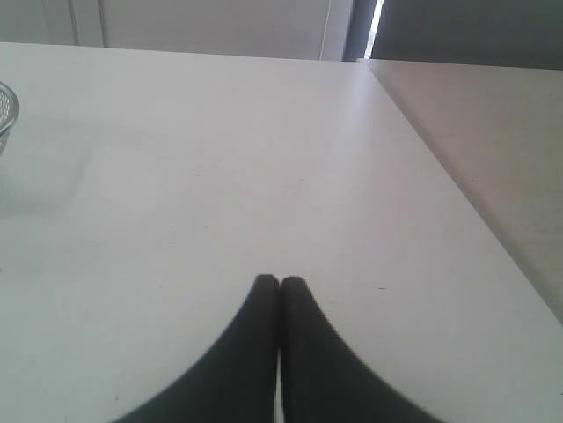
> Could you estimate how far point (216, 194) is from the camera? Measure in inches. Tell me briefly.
15.4 in or so.
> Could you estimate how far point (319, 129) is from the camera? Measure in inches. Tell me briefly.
19.7 in or so.
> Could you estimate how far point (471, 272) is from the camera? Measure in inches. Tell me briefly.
13.1 in or so.
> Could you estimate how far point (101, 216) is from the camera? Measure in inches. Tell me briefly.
14.4 in or so.
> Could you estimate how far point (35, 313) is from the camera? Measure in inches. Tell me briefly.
11.3 in or so.
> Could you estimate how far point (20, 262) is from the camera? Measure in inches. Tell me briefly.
12.7 in or so.
